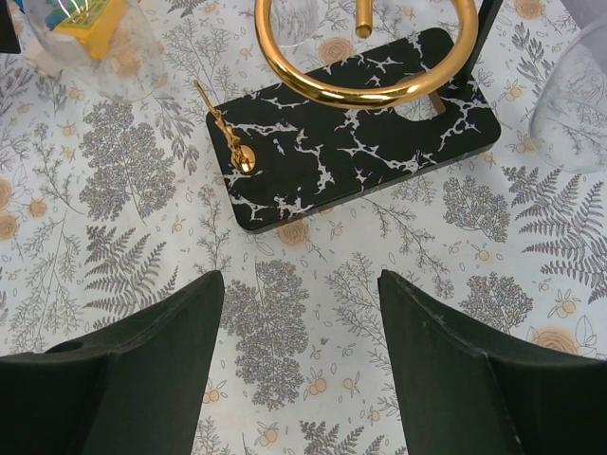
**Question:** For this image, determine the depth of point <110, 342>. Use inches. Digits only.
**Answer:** 3.0

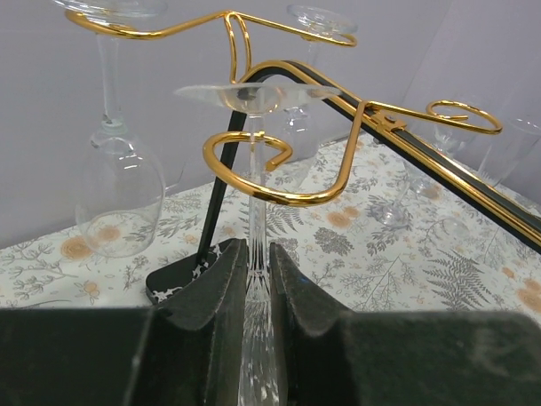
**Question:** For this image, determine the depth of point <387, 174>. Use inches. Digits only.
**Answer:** 29.7

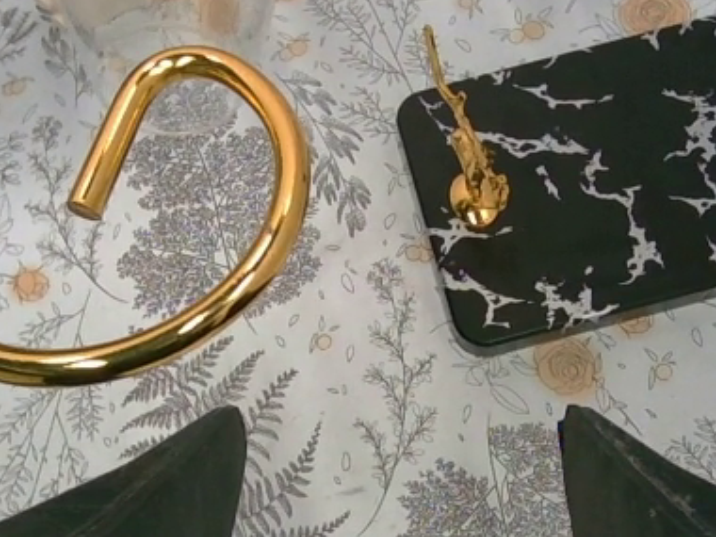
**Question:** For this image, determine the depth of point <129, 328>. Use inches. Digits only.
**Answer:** 14.9

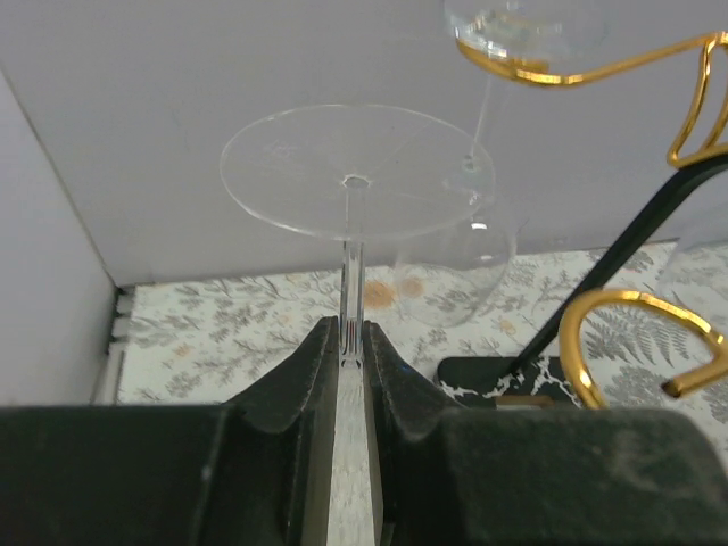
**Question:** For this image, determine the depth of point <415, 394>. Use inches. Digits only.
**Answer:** 3.4

